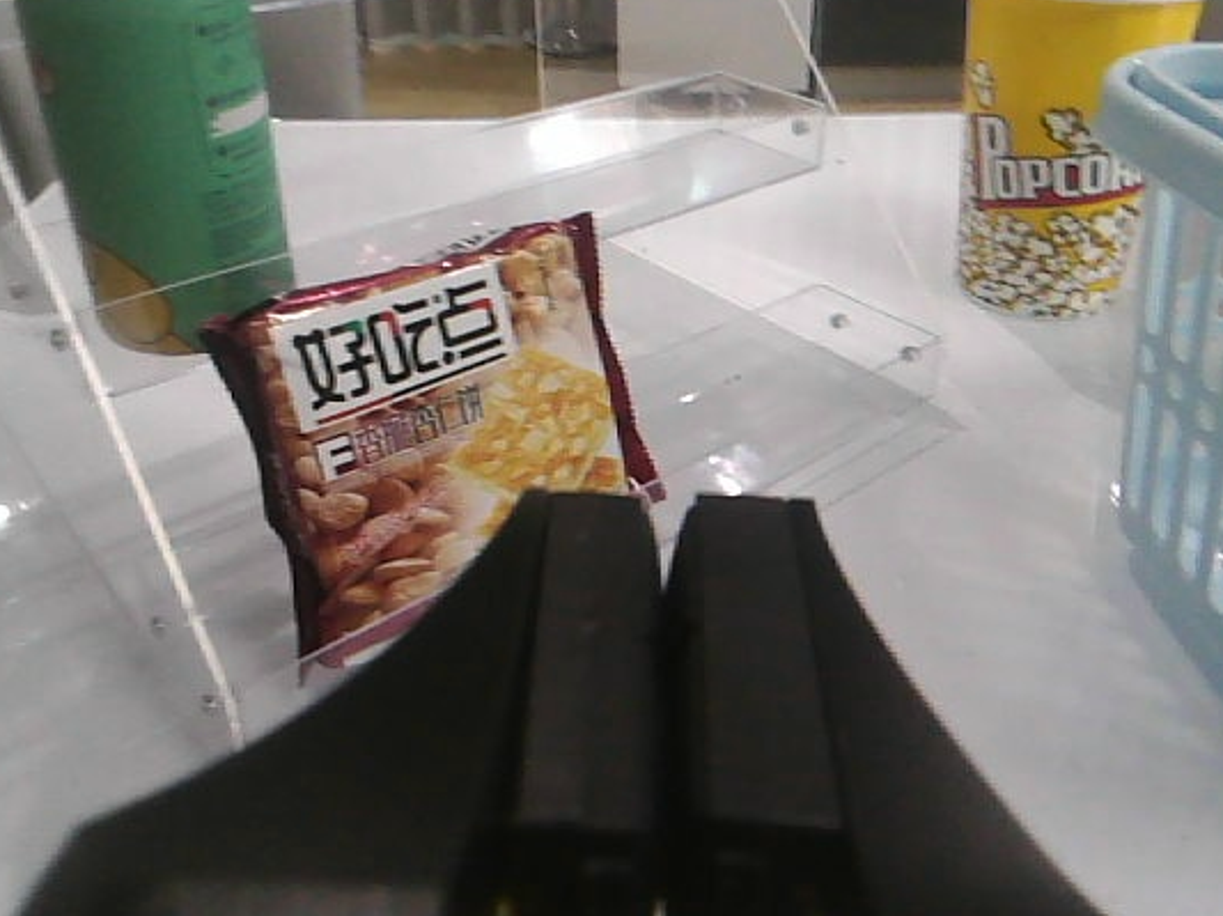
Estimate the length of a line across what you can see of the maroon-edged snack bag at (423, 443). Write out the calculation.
Real size ≈ 13.9 cm
Edges: (265, 492), (625, 381)
Size in the image = √((625 − 265)² + (492 − 381)²) = 377 px
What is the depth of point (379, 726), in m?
0.074
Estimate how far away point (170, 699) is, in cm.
37.5
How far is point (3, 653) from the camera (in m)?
0.392
